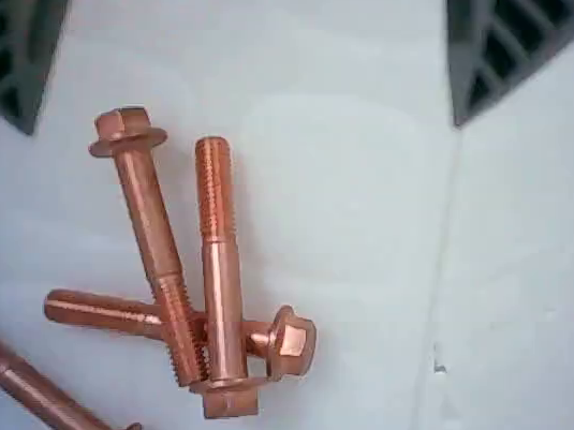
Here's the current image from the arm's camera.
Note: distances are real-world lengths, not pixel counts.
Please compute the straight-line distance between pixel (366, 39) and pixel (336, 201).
About 84 millimeters
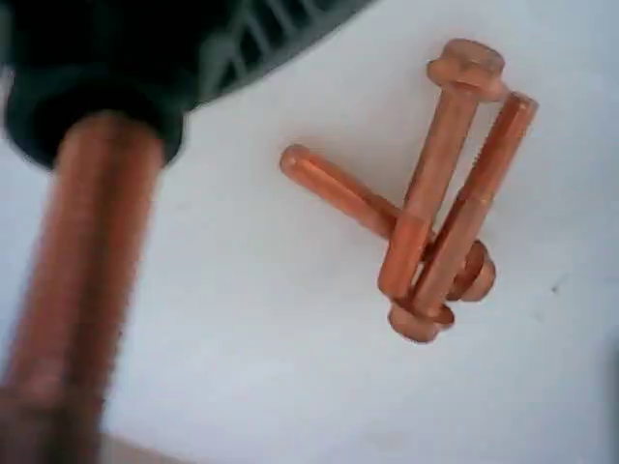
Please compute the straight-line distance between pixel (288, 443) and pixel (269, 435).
About 9 millimeters
